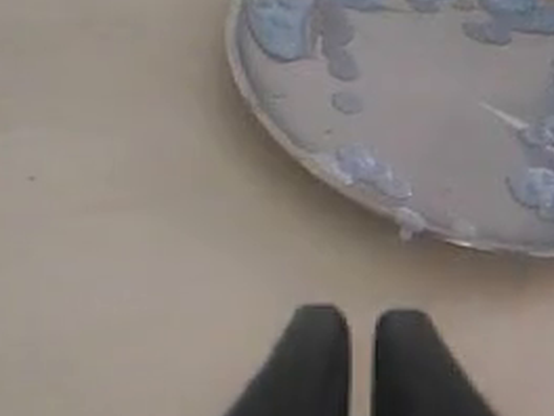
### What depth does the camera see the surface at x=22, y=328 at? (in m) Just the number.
0.306

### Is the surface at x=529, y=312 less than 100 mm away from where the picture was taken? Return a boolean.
False

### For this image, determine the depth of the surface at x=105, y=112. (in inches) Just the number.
14.7

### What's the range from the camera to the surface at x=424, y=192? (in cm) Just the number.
36.2

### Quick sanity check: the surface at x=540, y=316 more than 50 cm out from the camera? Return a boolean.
False

